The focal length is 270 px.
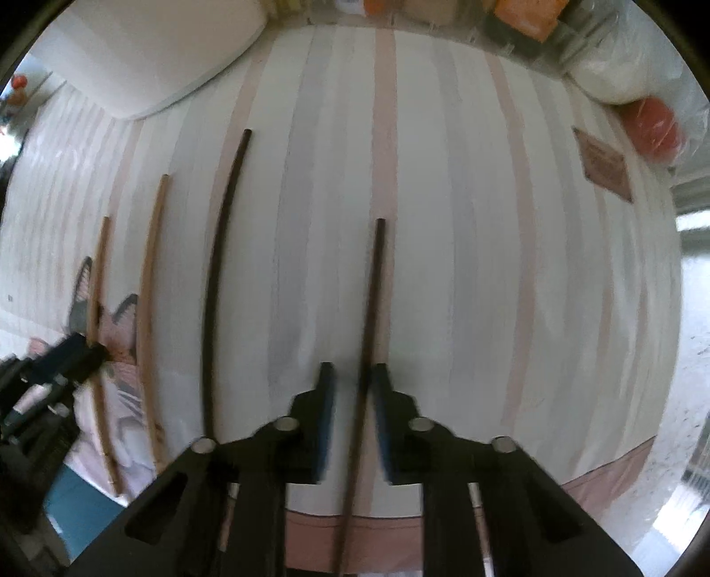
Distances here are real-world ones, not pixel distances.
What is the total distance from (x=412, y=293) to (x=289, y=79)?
0.139 m

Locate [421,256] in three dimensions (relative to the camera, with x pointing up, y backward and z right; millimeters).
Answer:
(20, -121, 30)

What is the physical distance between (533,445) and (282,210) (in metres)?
0.192

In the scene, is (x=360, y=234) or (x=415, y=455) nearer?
(x=415, y=455)

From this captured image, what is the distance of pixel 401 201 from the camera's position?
0.394 ft

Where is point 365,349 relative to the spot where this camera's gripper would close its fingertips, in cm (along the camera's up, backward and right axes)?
(1.4, 0.5, 0.4)

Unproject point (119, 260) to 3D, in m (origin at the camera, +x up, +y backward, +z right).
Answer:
(0.025, -0.124, -0.145)

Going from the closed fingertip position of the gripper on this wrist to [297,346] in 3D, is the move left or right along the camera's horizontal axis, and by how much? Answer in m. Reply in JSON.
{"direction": "left", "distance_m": 0.027}

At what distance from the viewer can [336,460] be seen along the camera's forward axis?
12.6 centimetres

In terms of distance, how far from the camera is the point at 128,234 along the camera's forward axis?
124 mm

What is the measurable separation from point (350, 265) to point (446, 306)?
0.047 meters

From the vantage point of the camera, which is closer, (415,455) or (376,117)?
(415,455)

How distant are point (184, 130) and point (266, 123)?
2.23 inches

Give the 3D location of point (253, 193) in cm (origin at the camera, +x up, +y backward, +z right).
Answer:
(5.2, -12.1, -4.9)

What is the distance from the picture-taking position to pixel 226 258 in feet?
0.405

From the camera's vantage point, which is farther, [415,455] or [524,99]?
[524,99]

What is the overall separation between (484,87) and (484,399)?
0.177 meters

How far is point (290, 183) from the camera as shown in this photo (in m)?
0.121

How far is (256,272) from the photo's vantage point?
123mm

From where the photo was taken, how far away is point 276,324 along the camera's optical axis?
12.5 centimetres

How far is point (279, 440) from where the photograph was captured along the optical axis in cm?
6.8

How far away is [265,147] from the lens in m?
0.120

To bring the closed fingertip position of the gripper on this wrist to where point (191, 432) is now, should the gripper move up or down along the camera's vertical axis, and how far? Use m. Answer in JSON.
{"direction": "down", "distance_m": 0.041}

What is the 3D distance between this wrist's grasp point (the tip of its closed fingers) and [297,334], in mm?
34

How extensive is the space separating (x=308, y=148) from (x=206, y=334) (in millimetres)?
106
